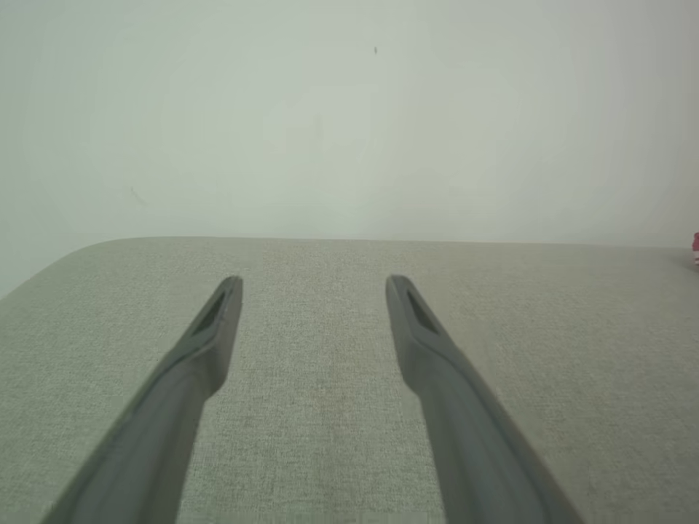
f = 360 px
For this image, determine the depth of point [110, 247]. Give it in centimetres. Around 43.7 centimetres
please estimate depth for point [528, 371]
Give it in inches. Around 10.6 inches
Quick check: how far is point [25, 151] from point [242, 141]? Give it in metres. Around 0.376 metres
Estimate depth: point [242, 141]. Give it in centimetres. Around 57.1 centimetres
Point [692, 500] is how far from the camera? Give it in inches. Around 7.7 inches
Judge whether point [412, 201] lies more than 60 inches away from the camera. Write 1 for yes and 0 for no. 0
